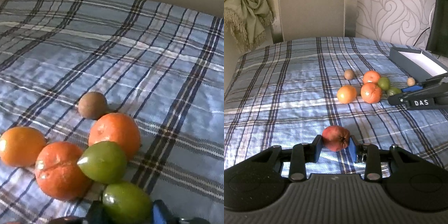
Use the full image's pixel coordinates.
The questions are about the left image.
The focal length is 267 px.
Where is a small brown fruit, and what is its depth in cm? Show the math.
Location: (92, 104)
Edge pixels: (79, 112), (105, 99)
Apparent size = sqrt((105 - 79)**2 + (112 - 99)**2) = 29 px
Real size ~ 2.6 cm
Distance = focal length * real size / apparent size = 267 * 2.6 / 29 = 23.9 cm
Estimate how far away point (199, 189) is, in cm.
18.6
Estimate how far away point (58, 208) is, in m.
0.175
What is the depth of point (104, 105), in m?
0.233
